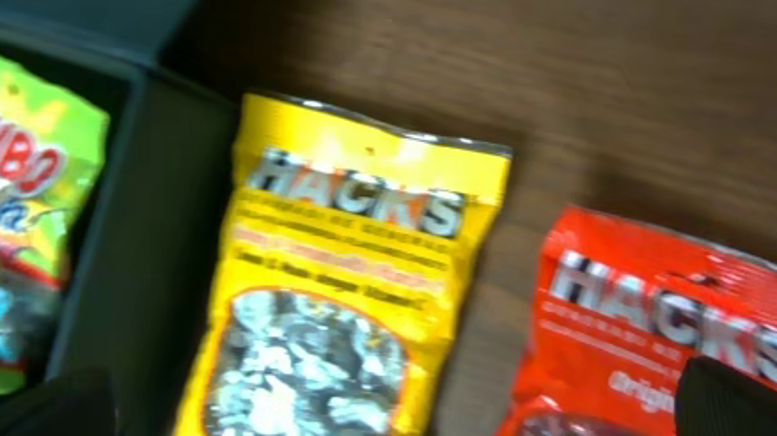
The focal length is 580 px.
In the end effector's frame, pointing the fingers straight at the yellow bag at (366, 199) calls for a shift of 0.9 cm left and 2.6 cm down.
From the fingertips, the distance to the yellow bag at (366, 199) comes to 14.0 cm.
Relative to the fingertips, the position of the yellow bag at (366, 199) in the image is higher.
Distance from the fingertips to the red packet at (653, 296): 15.3 cm.
